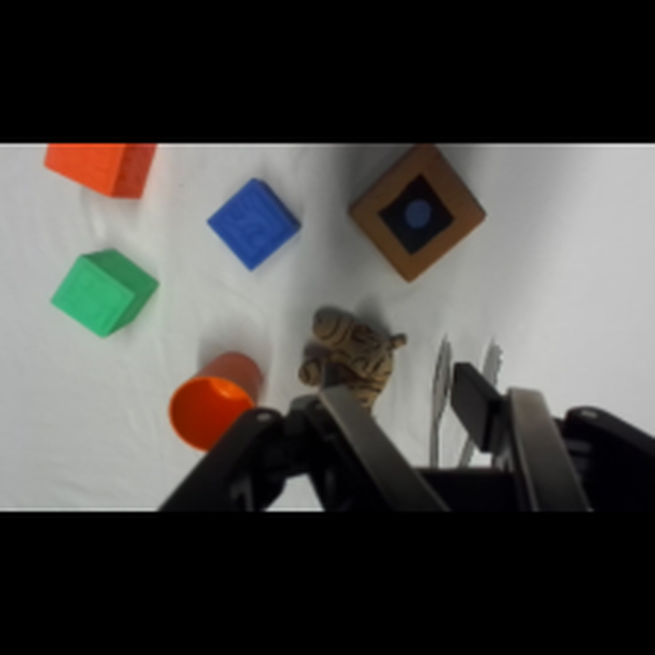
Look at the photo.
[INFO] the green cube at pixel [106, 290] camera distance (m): 0.322
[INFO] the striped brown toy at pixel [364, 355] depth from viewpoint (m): 0.324
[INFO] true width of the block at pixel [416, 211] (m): 0.088
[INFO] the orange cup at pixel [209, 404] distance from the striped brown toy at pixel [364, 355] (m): 0.181
